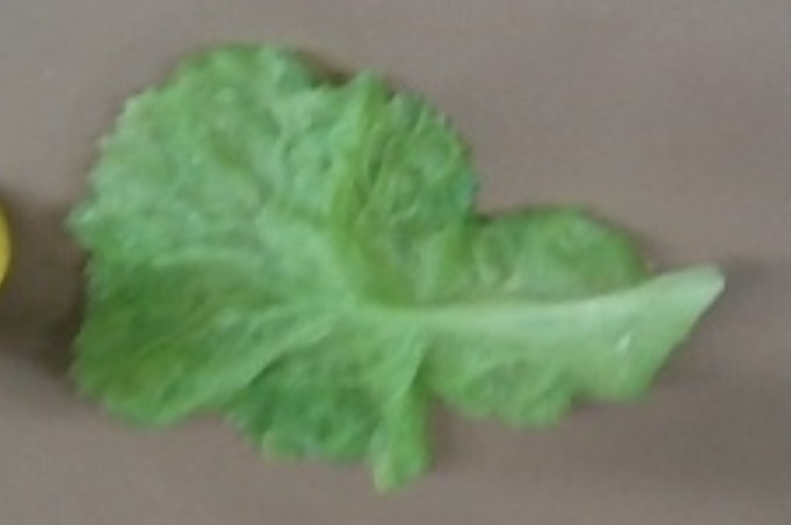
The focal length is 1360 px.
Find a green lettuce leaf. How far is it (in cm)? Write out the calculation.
Location: (299, 274)
Opposite edges: (93, 176), (580, 397)
Size in the image = √((580 - 93)² + (397 - 176)²) = 535 px
Actual size ≈ 14.2 cm
Distance = focal length × actual size / size in the image = 1360 × 14.2 / 535 = 36.1 cm
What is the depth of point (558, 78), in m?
0.361
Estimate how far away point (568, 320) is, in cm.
34.0
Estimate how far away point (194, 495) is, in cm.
40.0
